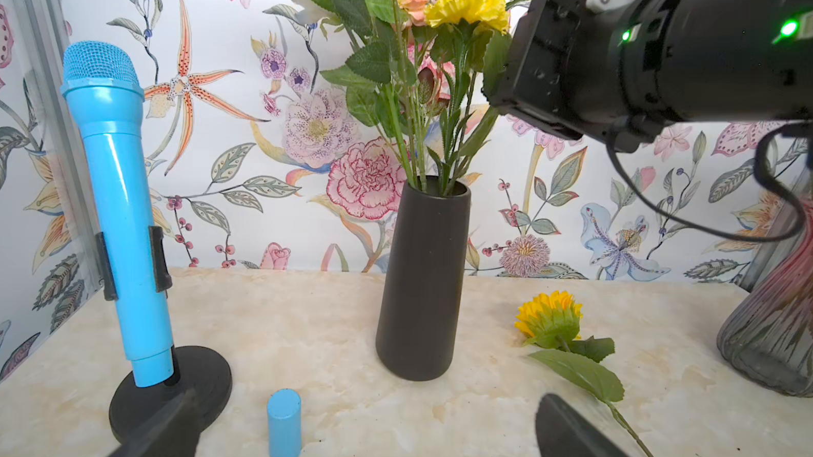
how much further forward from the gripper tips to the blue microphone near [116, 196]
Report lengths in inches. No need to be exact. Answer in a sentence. Measured along the approach axis, the fingertips are short of the blue microphone near [116, 196] by 6 in.
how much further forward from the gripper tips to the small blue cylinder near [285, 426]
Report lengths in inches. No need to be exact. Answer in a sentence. Measured along the approach axis, the fingertips are short of the small blue cylinder near [285, 426] by 5 in.
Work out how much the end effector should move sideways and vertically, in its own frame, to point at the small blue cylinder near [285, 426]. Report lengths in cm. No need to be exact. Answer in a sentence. The alignment correction needed for the small blue cylinder near [285, 426] in the tool frame is 7 cm to the left and 19 cm down.
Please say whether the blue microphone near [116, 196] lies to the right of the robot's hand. No.
